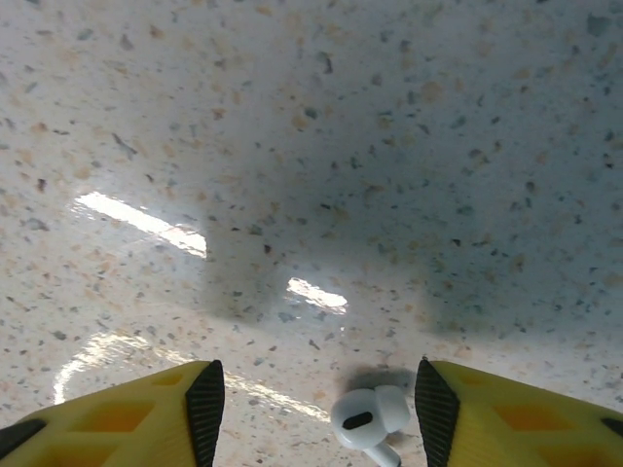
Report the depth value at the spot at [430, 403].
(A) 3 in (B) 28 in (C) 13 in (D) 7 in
A
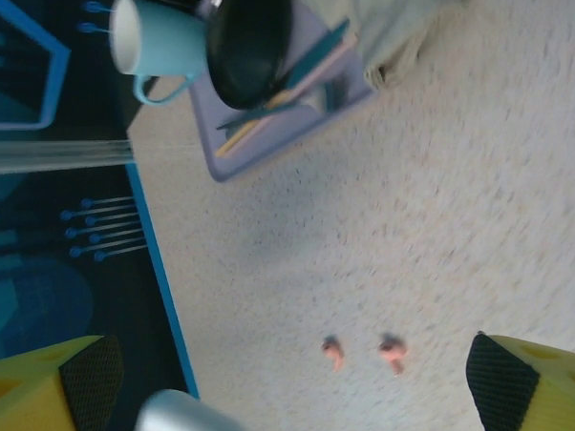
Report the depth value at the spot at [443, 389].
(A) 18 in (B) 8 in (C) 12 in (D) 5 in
C
